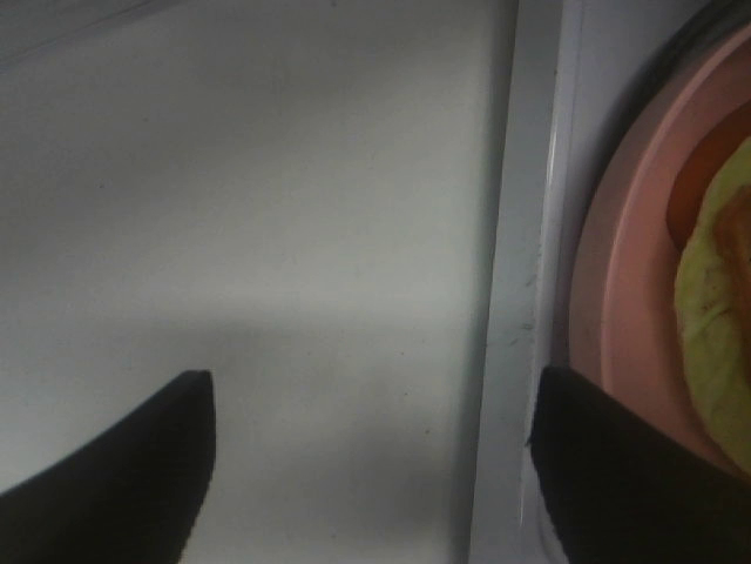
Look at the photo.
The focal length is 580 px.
How far across, left or right, is the sandwich at (718, 317) from the jaws?
right: 11.6 cm
For this image, determine the depth of the pink plate at (622, 306).
20.1 cm
So if I just push forward from here, do I pass within 4 cm of the pink plate at (622, 306)? (yes/no)
no
fingertips to the sandwich at (718, 317), forward component along the gripper's pointing direction only?
7.4 cm
